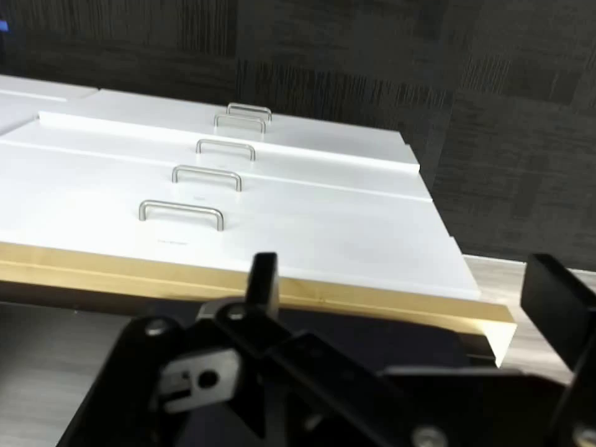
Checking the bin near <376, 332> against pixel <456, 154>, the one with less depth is the bin near <376, 332>.
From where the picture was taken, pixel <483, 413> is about 0.084 meters away.
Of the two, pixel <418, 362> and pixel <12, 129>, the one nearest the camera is pixel <418, 362>.
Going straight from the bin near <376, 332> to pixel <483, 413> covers 0.408 meters.
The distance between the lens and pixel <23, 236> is 0.552 meters.
